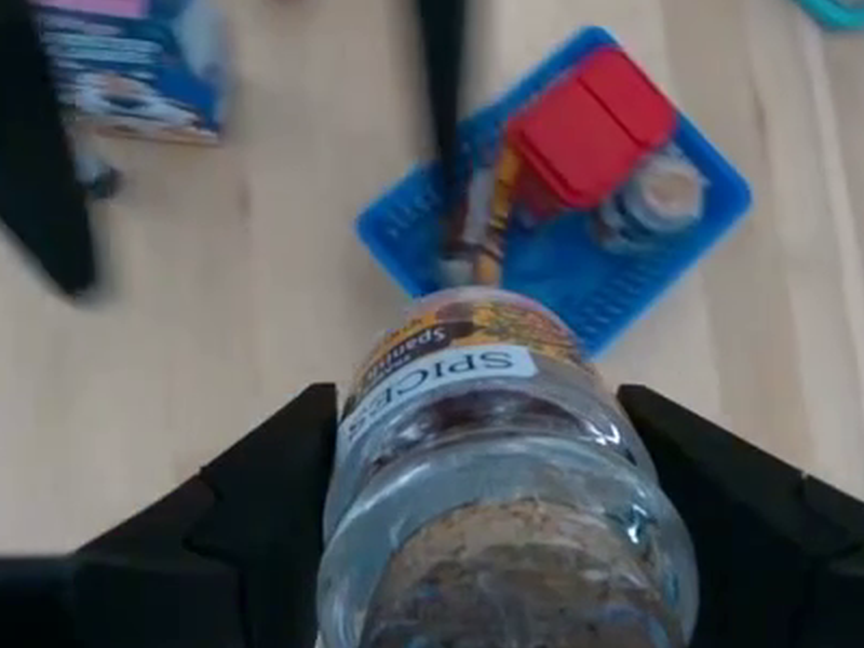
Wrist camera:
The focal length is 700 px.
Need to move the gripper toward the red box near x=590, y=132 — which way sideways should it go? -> right
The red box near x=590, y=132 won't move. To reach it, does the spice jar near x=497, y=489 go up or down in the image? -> up
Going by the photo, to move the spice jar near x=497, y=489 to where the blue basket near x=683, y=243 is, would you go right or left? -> right
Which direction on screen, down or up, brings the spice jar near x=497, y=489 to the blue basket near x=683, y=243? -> up
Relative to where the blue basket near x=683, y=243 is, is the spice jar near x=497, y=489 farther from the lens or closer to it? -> closer
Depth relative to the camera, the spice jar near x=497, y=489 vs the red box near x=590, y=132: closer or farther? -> closer
